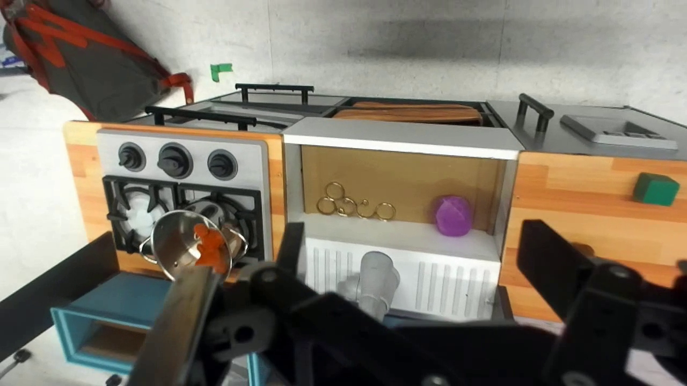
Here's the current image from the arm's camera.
* **the tap at pixel (x=377, y=279) camera depth:** 22 in.
* **the purple toy at pixel (x=453, y=215)–the tap at pixel (x=377, y=279) distance:** 6 in.
* **the purple toy at pixel (x=453, y=215) width estimate:** 2 in.
